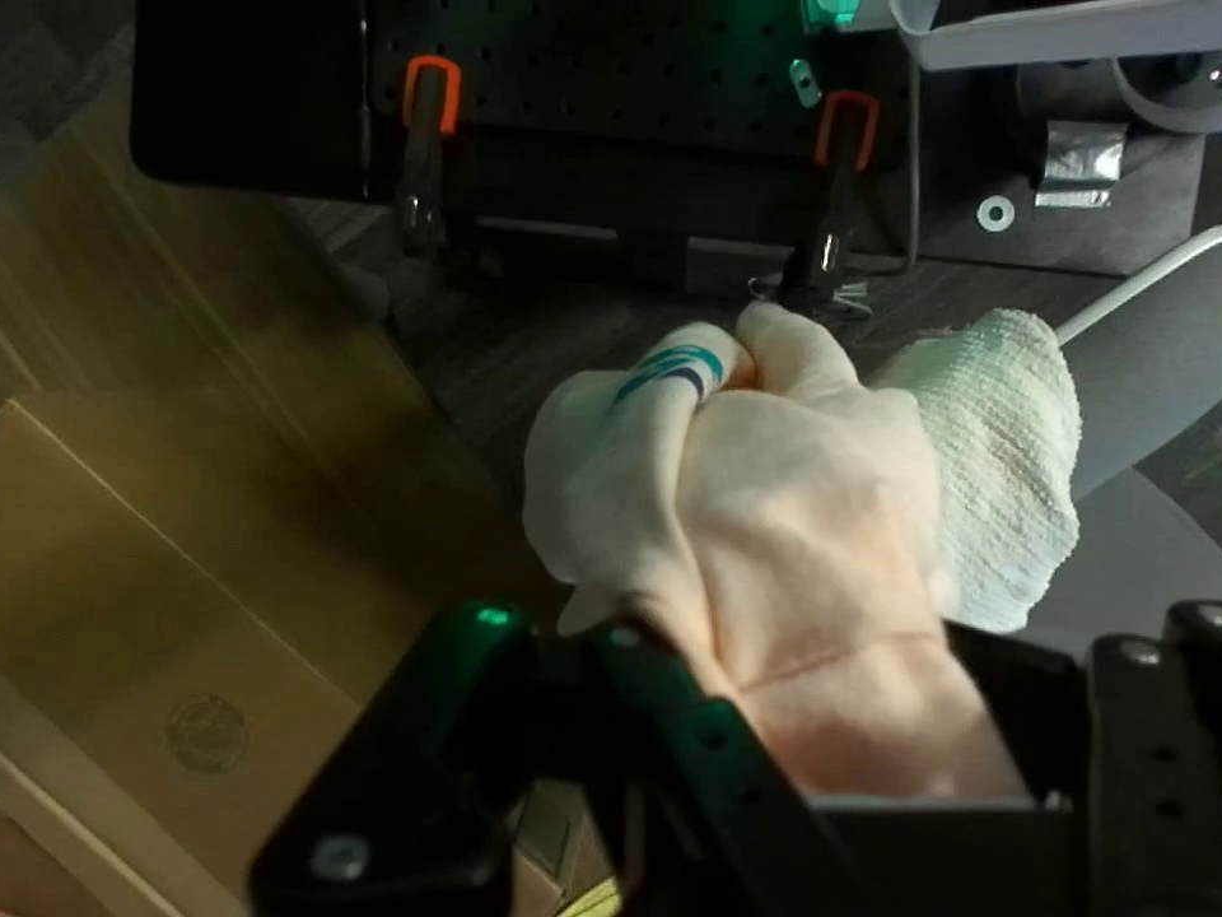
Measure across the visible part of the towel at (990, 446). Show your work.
Actual size ≈ 13.5 cm
Opposite edges: (954, 334), (1040, 596)
Apparent size = √((1040 - 954)² + (596 - 334)²) = 276 px
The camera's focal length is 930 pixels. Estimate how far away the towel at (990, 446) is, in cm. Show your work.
Depth = focal length × actual size / apparent size = 930 × 13.5 / 276 = 45.5 cm
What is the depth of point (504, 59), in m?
0.52
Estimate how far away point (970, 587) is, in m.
0.44
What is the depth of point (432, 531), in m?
0.82
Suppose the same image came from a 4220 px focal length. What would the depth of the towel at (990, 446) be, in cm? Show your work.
Depth = focal length × actual size / apparent size = 4220 × 13.5 / 276 = 206.4 cm
